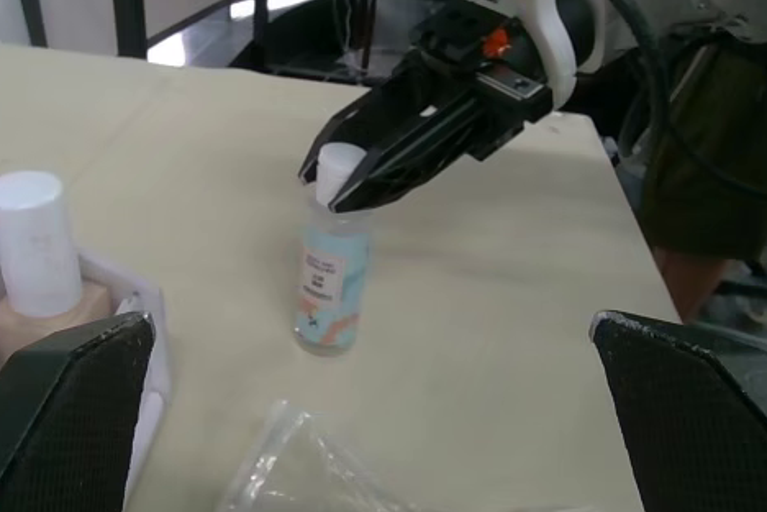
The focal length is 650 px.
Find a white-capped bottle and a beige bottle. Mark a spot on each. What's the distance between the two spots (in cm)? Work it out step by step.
White-capped bottle: pixel (336, 245), depth ≈ 28.5 cm
Beige bottle: pixel (48, 297), depth ≈ 21.6 cm
Offset across the image ≈ 10.1 cm
Depth offset = 28.5 - 21.6 = 6.9 cm
Total distance = sqrt(offset across the image^2 + depth offset^2) = sqrt(10.1^2 + 6.9^2) = 12.2 cm
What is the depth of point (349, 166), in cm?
27.0
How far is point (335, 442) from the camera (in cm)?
28.0
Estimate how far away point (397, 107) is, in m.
0.299
